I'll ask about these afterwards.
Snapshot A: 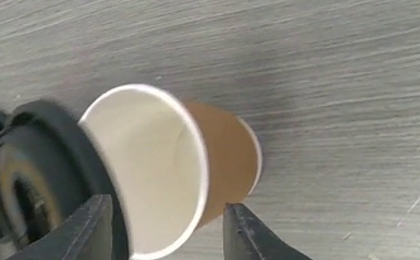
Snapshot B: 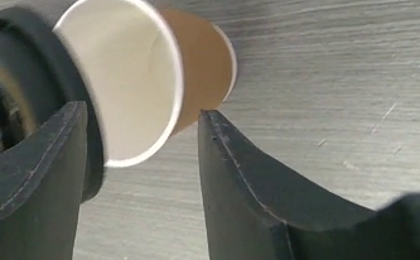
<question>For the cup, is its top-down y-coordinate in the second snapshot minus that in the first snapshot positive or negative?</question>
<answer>Negative.</answer>
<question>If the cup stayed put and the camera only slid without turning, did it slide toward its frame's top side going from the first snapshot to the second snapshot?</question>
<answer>No.</answer>
